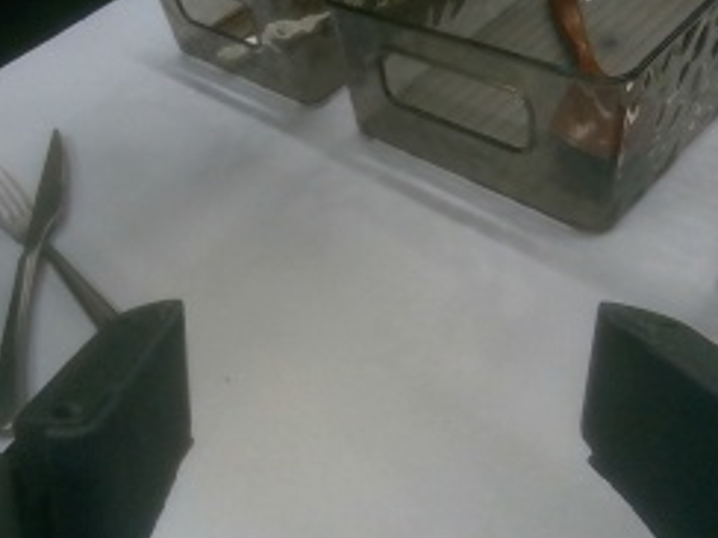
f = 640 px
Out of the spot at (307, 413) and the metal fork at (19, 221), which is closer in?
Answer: The spot at (307, 413).
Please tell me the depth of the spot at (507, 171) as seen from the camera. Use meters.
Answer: 0.288 meters.
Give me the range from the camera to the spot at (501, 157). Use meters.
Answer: 0.284 meters.
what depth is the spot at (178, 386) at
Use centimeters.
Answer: 9.2 centimeters.
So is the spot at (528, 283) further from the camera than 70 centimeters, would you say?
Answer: No.
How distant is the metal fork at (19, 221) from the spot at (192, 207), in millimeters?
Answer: 111 millimeters.
